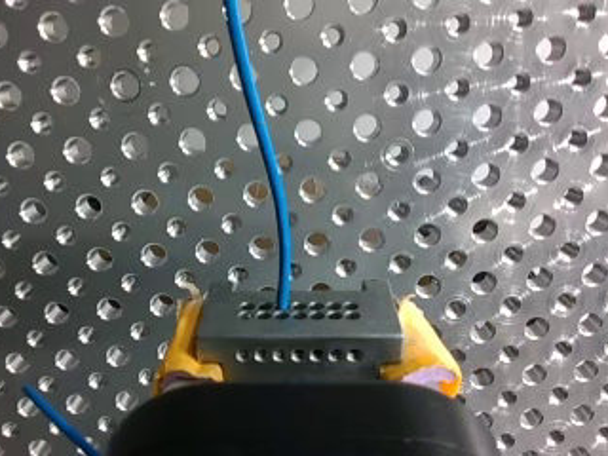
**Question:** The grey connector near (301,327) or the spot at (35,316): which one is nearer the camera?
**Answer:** The grey connector near (301,327)

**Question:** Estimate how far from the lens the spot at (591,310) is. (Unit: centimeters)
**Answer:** 21.7 cm

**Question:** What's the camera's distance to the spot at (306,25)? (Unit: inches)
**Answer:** 7.4 in

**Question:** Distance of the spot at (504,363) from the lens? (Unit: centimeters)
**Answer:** 22.3 cm

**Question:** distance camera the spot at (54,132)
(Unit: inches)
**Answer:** 7.7 in

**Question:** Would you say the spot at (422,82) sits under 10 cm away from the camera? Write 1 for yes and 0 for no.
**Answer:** 0

